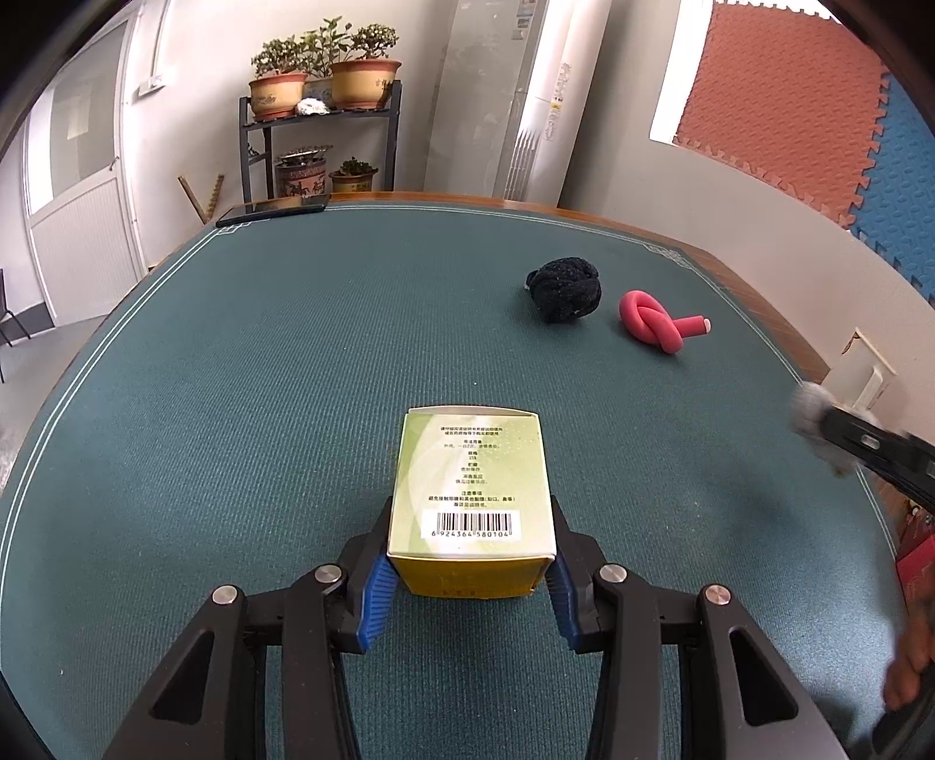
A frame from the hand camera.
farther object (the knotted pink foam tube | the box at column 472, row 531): the knotted pink foam tube
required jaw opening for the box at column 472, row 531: 0.044 m
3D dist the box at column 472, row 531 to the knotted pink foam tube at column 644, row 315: 0.233 m
